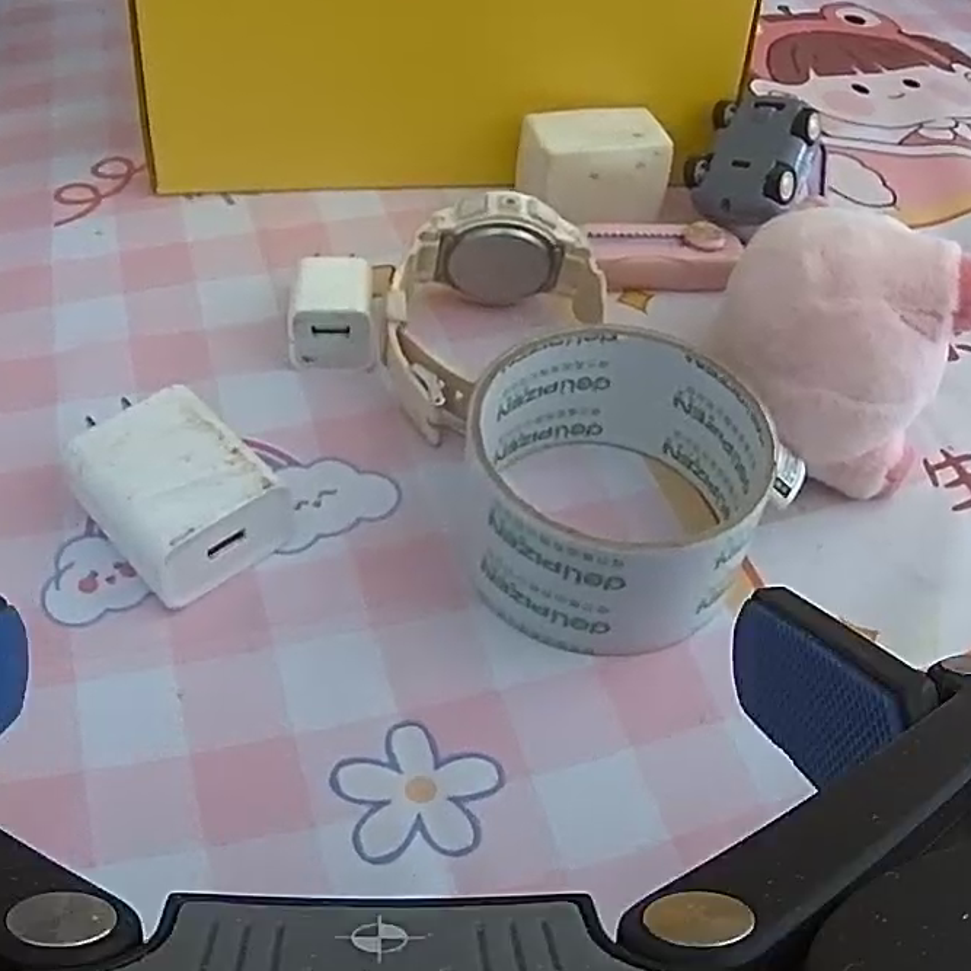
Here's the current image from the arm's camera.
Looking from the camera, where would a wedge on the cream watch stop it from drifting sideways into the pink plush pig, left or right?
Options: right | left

right

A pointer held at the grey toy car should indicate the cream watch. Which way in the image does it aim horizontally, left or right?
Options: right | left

left

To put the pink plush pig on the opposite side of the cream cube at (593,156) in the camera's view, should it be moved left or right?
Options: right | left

left

